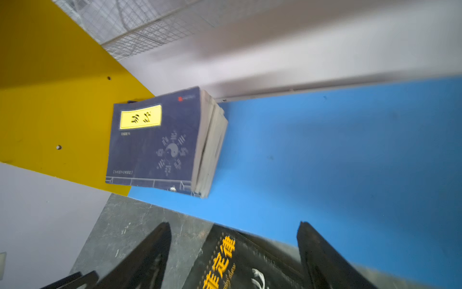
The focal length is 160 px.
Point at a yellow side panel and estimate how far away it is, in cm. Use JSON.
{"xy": [50, 100], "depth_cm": 22.3}
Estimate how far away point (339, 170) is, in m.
0.189
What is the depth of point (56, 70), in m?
0.229
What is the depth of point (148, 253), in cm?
7.6
